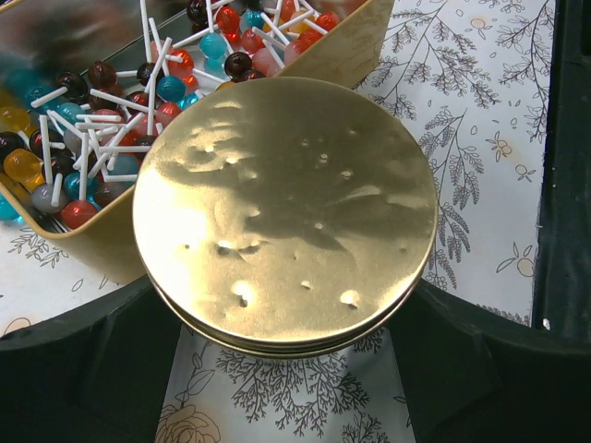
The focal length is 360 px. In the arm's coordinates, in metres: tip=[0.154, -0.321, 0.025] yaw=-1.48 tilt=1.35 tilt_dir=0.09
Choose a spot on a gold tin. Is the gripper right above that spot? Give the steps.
Gold tin: pixel (286, 202)
Where the gripper would land: (284, 268)
Gap right in the image ≈ 0.000 m
Gap up in the image ≈ -0.004 m
Image right, in the arm's axes = (cos(yaw), sin(yaw)) = (cos(-1.48), sin(-1.48)) = (0.091, -0.996)
Image up, in the arm's axes = (-sin(yaw), cos(yaw)) = (0.996, 0.091)
Move = gap right × image right + gap up × image up = 0.000 × (0.091, -0.996) + (-0.004) × (0.996, 0.091) = (-0.004, 0.000) m
Goal = tip + move = (0.154, -0.321) + (-0.004, 0.000) = (0.150, -0.321) m
Length of the move = √((-0.004)² + 0.000²) = 0.004 m
Lined up (within 0.02 m)? 0.004 < 0.02, so yes
